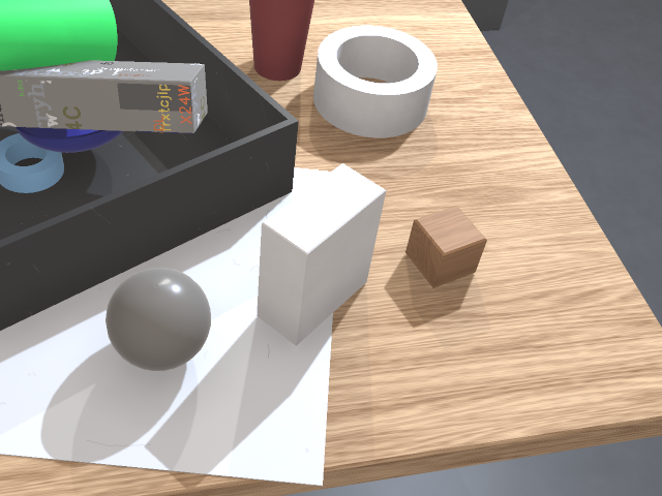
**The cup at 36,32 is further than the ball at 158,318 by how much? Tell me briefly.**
Looks like 8.8 cm.

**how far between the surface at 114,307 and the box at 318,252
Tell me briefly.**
Roughly 13.2 cm.

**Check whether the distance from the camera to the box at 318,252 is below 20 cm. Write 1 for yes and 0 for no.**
0

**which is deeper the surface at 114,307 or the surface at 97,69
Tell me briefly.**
The surface at 97,69 lies farther out.

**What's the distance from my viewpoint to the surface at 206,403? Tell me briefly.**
Its depth is about 50.4 cm.

